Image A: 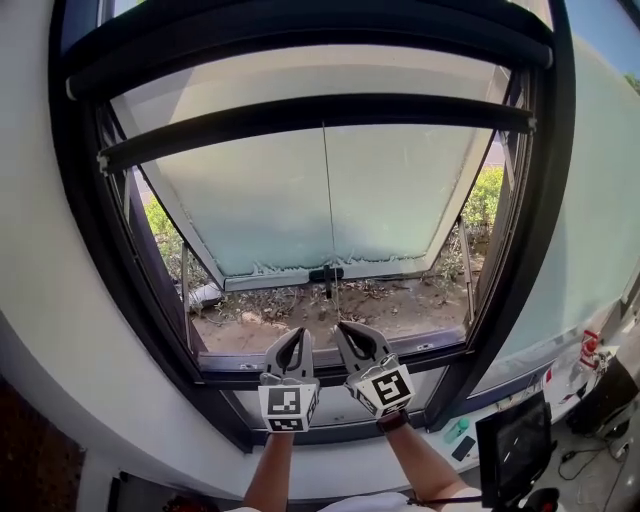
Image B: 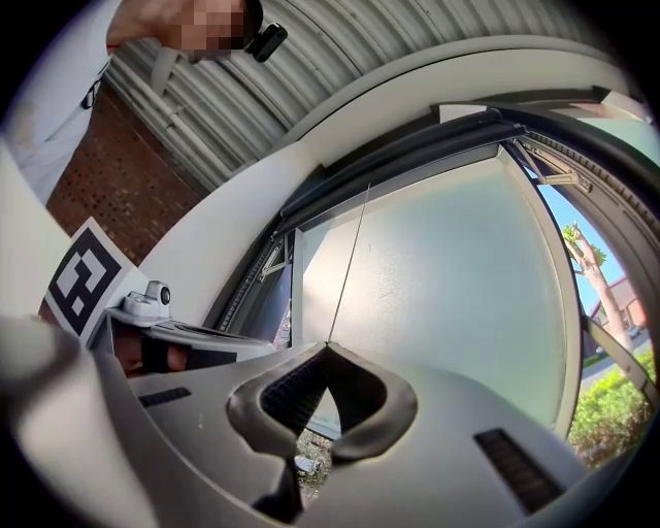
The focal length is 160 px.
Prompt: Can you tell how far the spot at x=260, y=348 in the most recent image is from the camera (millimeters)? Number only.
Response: 115

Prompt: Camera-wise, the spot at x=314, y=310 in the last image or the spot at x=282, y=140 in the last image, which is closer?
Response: spot at x=314, y=310 in the last image

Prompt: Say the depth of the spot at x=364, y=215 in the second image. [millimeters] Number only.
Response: 521

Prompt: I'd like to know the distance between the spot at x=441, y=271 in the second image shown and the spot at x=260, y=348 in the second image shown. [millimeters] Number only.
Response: 403

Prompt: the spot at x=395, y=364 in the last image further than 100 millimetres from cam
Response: yep

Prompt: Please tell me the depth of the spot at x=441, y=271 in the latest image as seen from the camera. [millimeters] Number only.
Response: 335

